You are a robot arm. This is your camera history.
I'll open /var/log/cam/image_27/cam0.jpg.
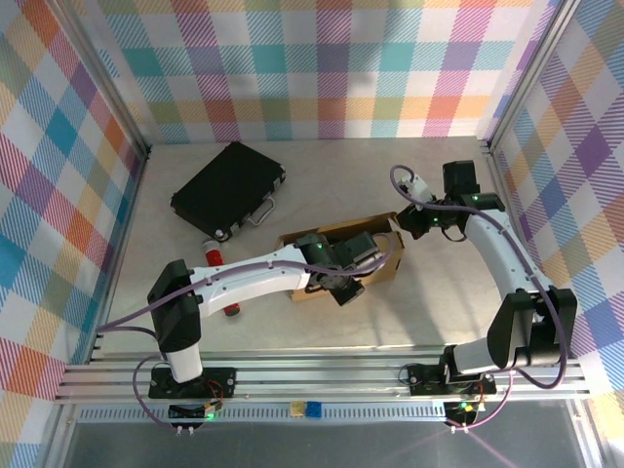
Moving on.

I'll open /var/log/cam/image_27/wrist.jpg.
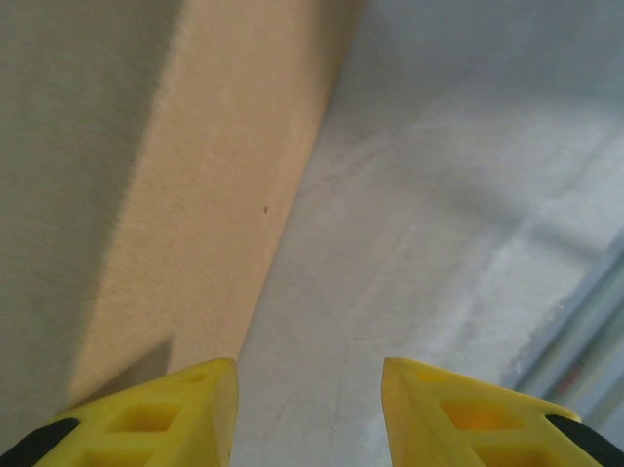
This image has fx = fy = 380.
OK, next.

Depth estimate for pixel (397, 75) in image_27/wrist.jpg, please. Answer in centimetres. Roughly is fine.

20 centimetres

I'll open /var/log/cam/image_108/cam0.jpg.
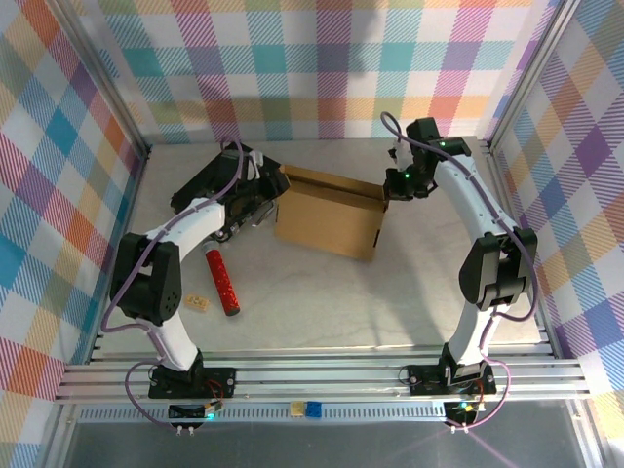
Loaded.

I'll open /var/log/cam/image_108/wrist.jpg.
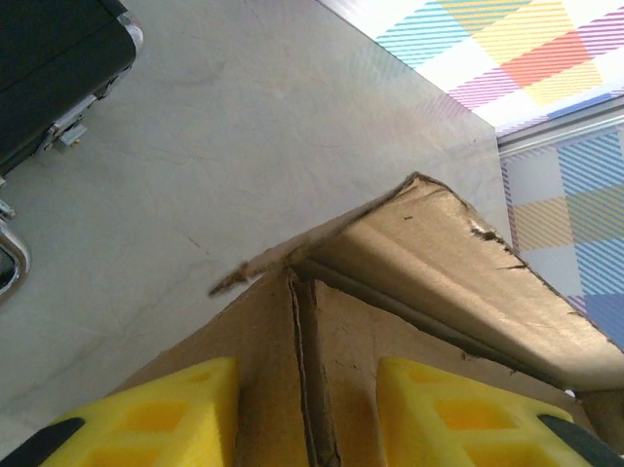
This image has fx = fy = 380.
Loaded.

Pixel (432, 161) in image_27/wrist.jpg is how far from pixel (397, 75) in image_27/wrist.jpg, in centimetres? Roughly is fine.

5 centimetres

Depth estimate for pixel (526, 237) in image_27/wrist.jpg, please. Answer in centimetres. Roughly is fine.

20 centimetres

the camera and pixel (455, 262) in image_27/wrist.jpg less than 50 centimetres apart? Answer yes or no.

yes

